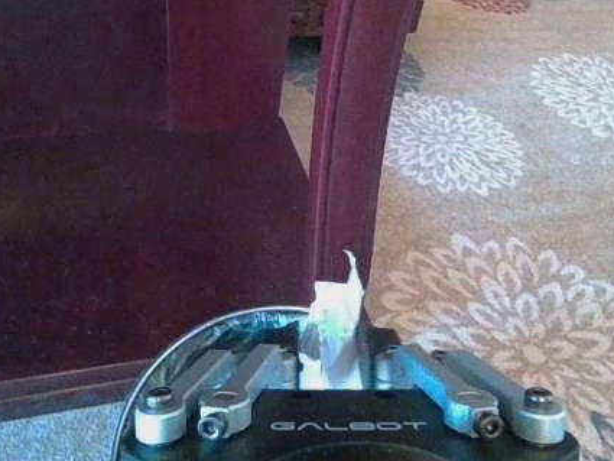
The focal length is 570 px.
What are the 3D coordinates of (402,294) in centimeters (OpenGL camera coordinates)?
(13.6, -9.0, -81.4)

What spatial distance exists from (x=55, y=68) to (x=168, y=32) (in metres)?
0.17

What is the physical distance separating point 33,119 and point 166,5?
0.857 ft

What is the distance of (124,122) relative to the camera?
86.2cm

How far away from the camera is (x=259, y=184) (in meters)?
0.84

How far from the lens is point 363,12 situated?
45.8cm

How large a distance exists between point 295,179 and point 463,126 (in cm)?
47.2

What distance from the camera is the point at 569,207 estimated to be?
1.01 meters

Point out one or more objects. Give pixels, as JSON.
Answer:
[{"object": "white paper wad", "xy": [334, 311]}]

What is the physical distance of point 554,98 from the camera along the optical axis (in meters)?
1.29

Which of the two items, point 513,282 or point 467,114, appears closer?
point 513,282

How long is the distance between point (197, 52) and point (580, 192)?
0.72 m

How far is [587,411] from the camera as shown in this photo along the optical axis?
71.7cm

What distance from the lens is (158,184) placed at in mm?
805

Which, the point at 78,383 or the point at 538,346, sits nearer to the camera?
the point at 78,383

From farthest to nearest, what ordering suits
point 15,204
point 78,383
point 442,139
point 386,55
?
point 442,139 > point 15,204 > point 78,383 > point 386,55

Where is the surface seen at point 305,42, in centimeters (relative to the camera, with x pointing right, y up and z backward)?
(-0.3, 44.5, -131.9)

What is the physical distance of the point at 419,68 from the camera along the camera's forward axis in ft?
4.31
